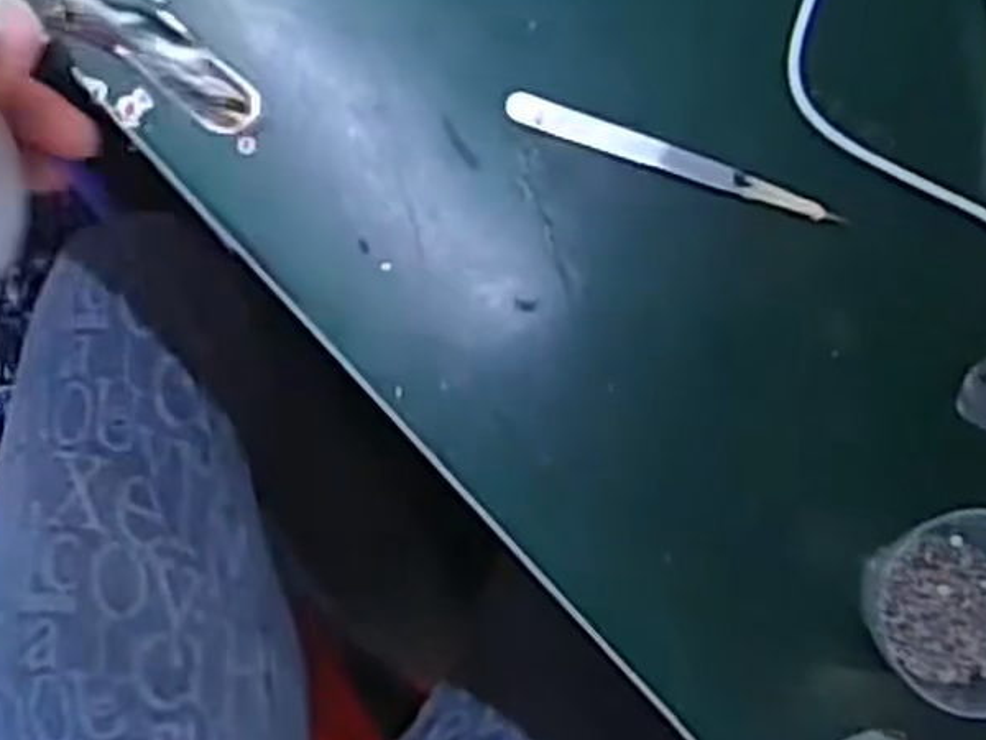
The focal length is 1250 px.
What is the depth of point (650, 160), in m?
0.443
